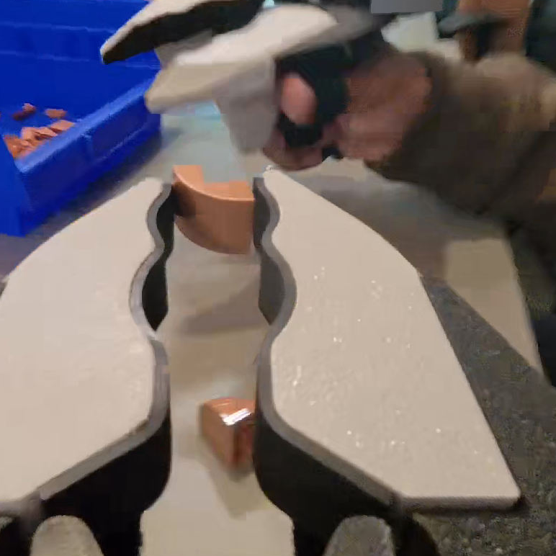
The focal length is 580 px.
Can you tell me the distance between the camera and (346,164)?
0.43 m

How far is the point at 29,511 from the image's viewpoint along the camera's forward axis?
62 millimetres

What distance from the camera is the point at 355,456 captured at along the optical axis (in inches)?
2.80

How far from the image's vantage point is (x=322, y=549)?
199 mm

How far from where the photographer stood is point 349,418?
0.246ft

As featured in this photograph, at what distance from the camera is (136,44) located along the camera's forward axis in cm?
25.9

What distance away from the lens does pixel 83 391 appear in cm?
7.5

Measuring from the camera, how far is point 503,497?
69mm
